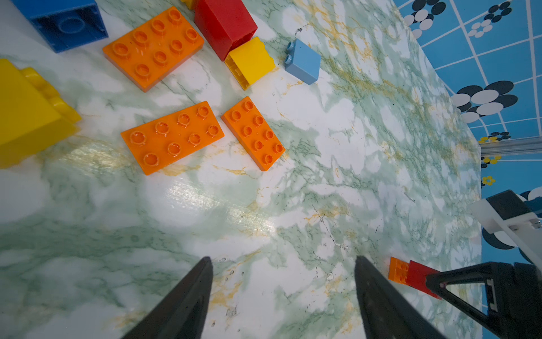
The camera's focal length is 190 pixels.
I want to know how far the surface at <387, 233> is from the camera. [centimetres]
30.8 centimetres
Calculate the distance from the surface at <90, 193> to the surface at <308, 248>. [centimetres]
19.8 centimetres
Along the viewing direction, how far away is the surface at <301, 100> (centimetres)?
23.3 centimetres
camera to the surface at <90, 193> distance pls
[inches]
4.9 inches
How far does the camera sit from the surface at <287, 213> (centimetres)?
20.7 centimetres
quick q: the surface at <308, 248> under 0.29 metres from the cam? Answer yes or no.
Yes
